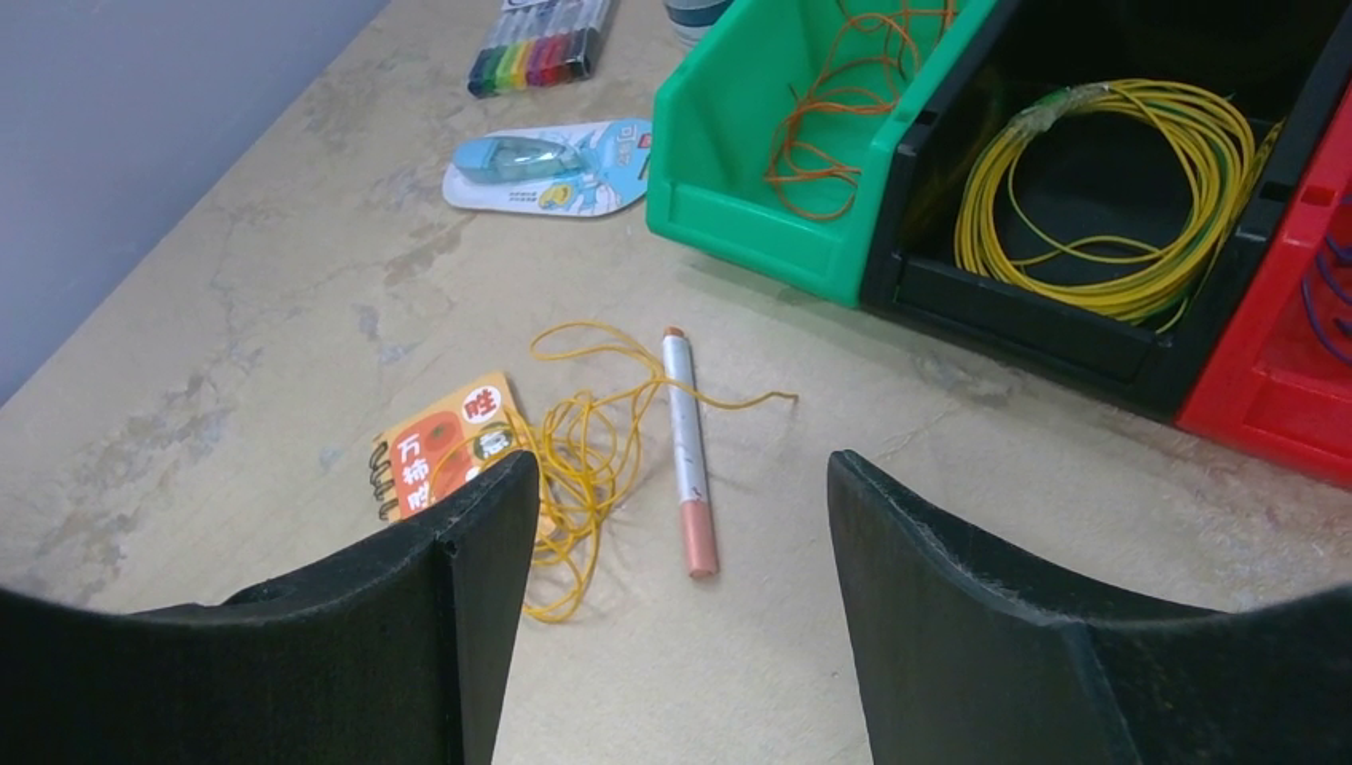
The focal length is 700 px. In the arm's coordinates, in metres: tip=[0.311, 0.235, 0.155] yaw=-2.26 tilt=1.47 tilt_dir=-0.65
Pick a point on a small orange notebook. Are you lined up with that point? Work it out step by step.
Small orange notebook: pixel (424, 469)
Where the gripper would land if it went straight down: (809, 624)
Offset right in the image ≈ -0.184 m
Offset up in the image ≈ 0.086 m
Image right, in the arm's axes = (cos(yaw), sin(yaw)) = (cos(-2.26), sin(-2.26)) = (-0.636, -0.772)
Image up, in the arm's axes = (-sin(yaw), cos(yaw)) = (0.772, -0.636)
Move = offset right · image right + offset up · image up = -0.184 · (-0.636, -0.772) + 0.086 · (0.772, -0.636) = (0.183, 0.087) m
Goal = tip + move = (0.311, 0.235) + (0.183, 0.087) = (0.494, 0.322) m
Distance to move = √(0.183² + 0.087²) = 0.203 m
Lined up (within 0.02 m)? 0.203 ≥ 0.02, so no
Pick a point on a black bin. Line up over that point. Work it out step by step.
Black bin: pixel (1260, 51)
Where the gripper would land if it went straight down: (809, 624)
Offset right in the image ≈ 0.212 m
Offset up in the image ≈ 0.200 m
Image right, in the arm's axes = (cos(yaw), sin(yaw)) = (cos(-2.26), sin(-2.26)) = (-0.636, -0.772)
Image up, in the arm's axes = (-sin(yaw), cos(yaw)) = (0.772, -0.636)
Move = offset right · image right + offset up · image up = 0.212 · (-0.636, -0.772) + 0.200 · (0.772, -0.636) = (0.020, -0.291) m
Goal = tip + move = (0.311, 0.235) + (0.020, -0.291) = (0.331, -0.056) m
Distance to move = √(0.020² + (-0.291)²) = 0.292 m
Lined up already (within 0.02 m)? 0.292 ≥ 0.02, so no
